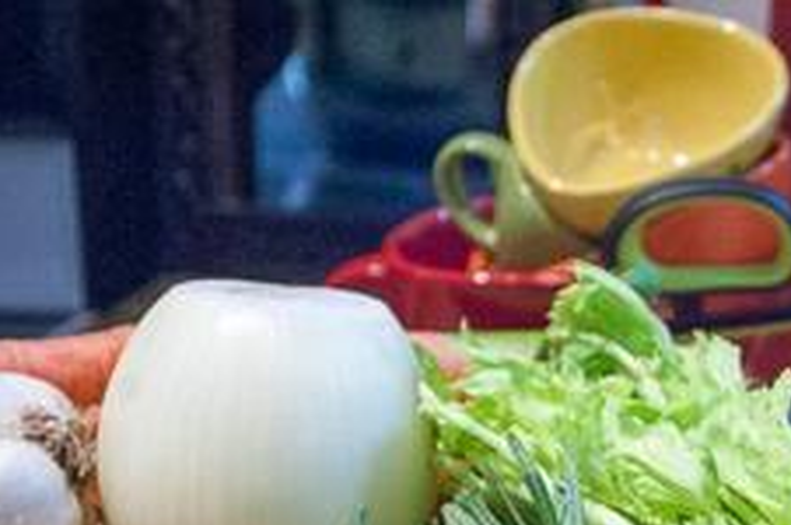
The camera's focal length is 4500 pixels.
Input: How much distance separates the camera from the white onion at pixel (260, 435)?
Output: 114.7 cm
